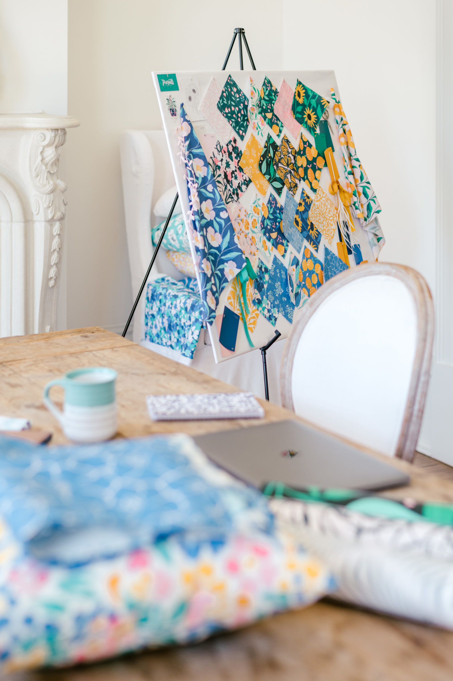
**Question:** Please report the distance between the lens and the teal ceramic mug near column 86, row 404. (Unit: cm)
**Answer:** Close to 143.7 cm.

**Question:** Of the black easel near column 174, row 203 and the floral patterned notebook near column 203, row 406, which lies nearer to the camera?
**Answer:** That's the floral patterned notebook.

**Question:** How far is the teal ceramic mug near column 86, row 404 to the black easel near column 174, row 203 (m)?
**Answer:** Looks like 1.605 m.

